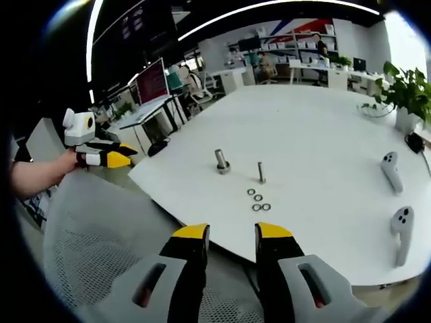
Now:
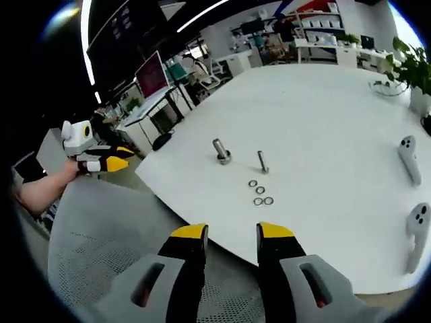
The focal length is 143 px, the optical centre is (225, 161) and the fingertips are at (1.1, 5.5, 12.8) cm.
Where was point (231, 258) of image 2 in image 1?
[231, 258]
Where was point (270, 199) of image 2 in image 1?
[267, 206]
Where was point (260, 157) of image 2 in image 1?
[260, 168]
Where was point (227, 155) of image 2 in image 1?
[227, 166]
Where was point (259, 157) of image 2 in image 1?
[259, 168]
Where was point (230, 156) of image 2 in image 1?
[229, 166]
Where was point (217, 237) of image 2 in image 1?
[217, 239]
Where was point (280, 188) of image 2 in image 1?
[276, 196]
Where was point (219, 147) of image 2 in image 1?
[220, 157]
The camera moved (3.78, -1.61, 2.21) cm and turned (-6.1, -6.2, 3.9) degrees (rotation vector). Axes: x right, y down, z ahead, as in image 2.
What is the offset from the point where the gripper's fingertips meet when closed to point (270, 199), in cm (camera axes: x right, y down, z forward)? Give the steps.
In image 1: (267, 206)
Lens distortion: small
Corrected for the turn = (267, 206) rotated by (6.1, 6.2, -3.9) degrees = (286, 188)
Disparity in x = 286 - 270 = 16 px
Pixels from centre = 286 - 225 = 61 px
Depth = (focal length × move right - pixels from centre × move ahead) / disparity = (143 × 3.78 - 61 × 2.21) / 16 = (540.54 - 134.81) / 16 = 405.73 / 16 = 25.4 cm
Right of the camera ≈ 8.4 cm
Down from the camera ≈ 7.2 cm
From the fingertips = (right, down, depth) - fingertips = (8.4, 7.2, 25.4) - (1.1, 5.5, 12.8) = (7.3, 1.7, 12.6) cm
If I closed now, would that point be between the fingertips? no
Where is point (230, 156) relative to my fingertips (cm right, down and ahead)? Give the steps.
In image 1: (229, 166)
Lens distortion: small
Corrected for the turn = (229, 166) rotated by (6.1, 6.2, -3.9) degrees = (244, 150)
Disparity in x = 244 - 230 = 14 px
Pixels from centre = 244 - 225 = 19 px
Depth = (focal length × move right - pixels from centre × move ahead) / disparity = (143 × 3.78 - 19 × 2.21) / 14 = (540.54 - 41.99) / 14 = 498.55 / 14 = 35.6 cm
Right of the camera = (x - centre x) × depth / focal length = (230 - 225) × 35.6 / 143 = 1.2 cm
Down from the camera = (y - centre y) × depth / focal length = (156 - 161) × 35.6 / 143 = -1.2 cm
From the fingertips = (right, down, depth) - fingertips = (1.2, -1.2, 35.6) - (1.1, 5.5, 12.8) = (0.1, -6.7, 22.8) cm
If I closed now, would that point be between the fingertips? no
